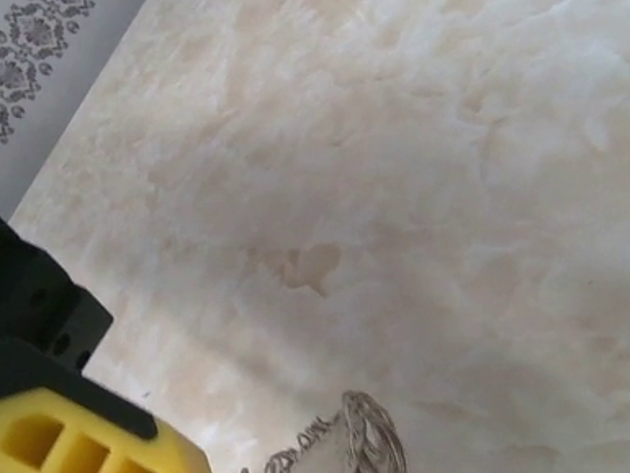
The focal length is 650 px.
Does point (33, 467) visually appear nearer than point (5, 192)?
Yes

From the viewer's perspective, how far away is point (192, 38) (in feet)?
1.959

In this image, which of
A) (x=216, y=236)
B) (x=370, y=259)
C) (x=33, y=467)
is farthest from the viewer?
(x=216, y=236)

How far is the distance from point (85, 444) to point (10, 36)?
2.330 ft

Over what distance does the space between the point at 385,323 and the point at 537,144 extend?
9.6 centimetres

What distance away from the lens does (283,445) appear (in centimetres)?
27.4

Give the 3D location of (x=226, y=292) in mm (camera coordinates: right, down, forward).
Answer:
(-49, 31, 361)

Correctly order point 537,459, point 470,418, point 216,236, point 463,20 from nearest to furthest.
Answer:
point 537,459 → point 470,418 → point 463,20 → point 216,236

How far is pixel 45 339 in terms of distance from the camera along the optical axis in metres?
0.180

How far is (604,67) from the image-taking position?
0.259m

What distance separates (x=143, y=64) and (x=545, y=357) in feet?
1.813

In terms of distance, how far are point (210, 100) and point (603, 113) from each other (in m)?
0.323

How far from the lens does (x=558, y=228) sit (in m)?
0.236

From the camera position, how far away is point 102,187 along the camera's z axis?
56.9 cm

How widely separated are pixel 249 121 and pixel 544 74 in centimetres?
21.8

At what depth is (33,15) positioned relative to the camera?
0.740 metres

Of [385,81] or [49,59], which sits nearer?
[385,81]

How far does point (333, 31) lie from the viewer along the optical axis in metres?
0.425

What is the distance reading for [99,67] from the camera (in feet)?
2.587

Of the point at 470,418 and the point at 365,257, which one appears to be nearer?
the point at 470,418

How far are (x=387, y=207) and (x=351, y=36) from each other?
14.9 cm

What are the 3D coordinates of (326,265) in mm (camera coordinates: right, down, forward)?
(6, 15, 314)

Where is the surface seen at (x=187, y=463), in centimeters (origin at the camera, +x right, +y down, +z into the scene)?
(-2.8, 5.0, 13.8)
